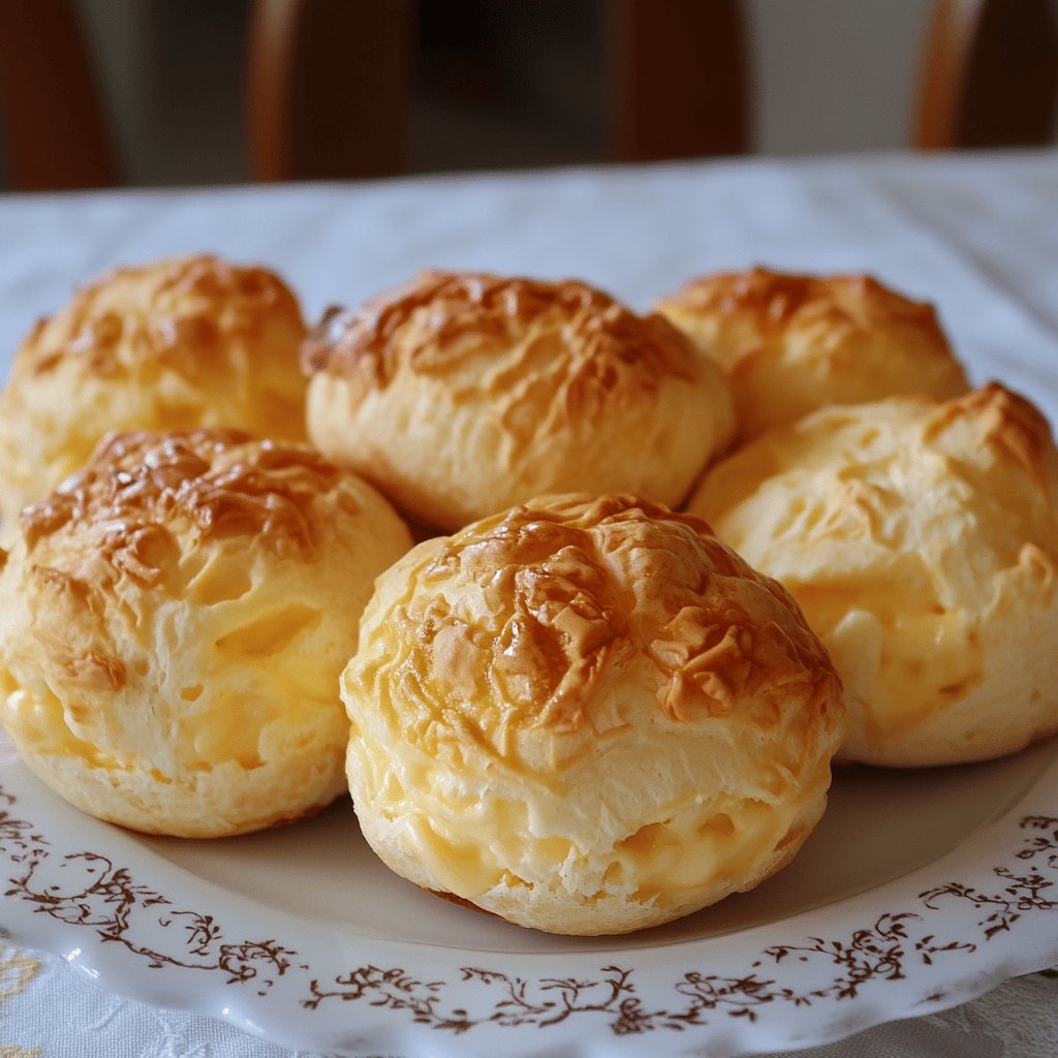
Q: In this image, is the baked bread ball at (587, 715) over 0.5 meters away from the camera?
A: no
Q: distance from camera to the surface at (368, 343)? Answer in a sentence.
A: The surface at (368, 343) sits 0.351 meters from the camera.
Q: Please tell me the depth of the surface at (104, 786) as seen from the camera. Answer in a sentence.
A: In camera coordinates, the surface at (104, 786) has a depth of 0.305 meters.
